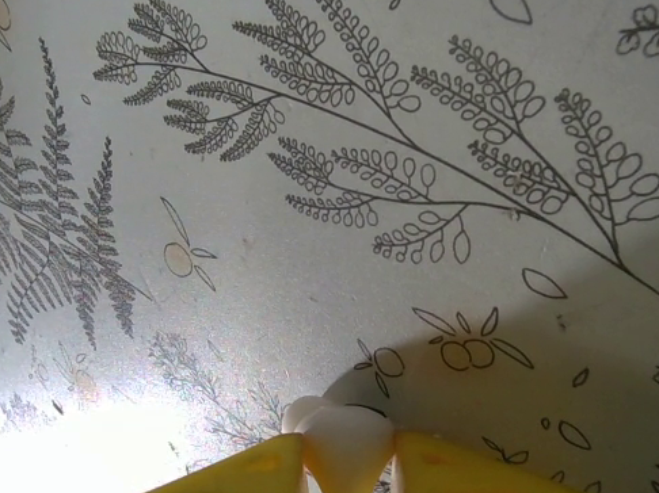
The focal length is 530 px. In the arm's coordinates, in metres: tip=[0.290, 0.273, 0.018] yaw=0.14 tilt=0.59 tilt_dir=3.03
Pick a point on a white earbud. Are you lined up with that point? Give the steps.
White earbud: at (342, 455)
Spot straight below the gripper: (351, 459)
Error right in the image ≈ 0.001 m
Error up in the image ≈ 0.004 m
Image right, in the arm's axes = (cos(yaw), sin(yaw)) = (cos(0.14), sin(0.14)) = (0.990, 0.140)
Image up, in the arm's axes = (-sin(yaw), cos(yaw)) = (-0.140, 0.990)
Move = error right · image right + error up · image up = 0.001 · (0.990, 0.140) + 0.004 · (-0.140, 0.990) = (0.000, 0.004) m
Target = tip + move = (0.290, 0.273) + (0.000, 0.004) = (0.290, 0.277) m
Distance to move = √(0.000² + 0.004²) = 0.004 m
Lined up (within 0.02 m)? 0.004 < 0.02, so yes
